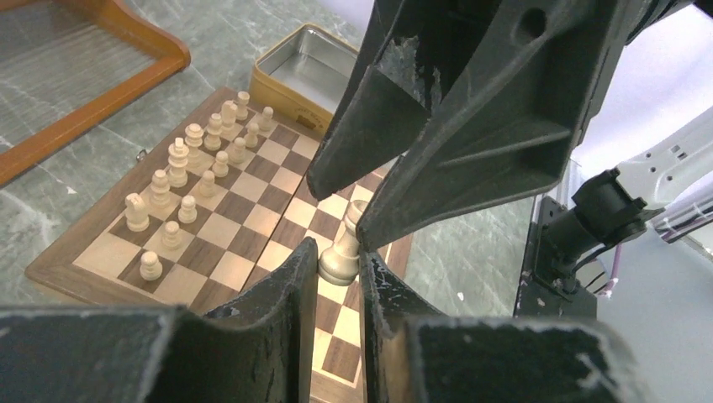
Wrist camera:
How far is the surface at (443, 297) from me, looking through this camera? In meters, please. Number only. 0.43
Can you tell how far the surface at (712, 169) is from the camera? In meters, please. Number only. 0.39
Which one's nearer, the surface at (108, 106) or the surface at (505, 74)? surface at (505, 74)
Give me the depth of the surface at (125, 286). In meters, please. Number only. 0.28
The surface at (248, 70) — depth? In meters, please. Number only. 0.53
Quick one: depth of the surface at (587, 86)? In meters, please. Number only. 0.11
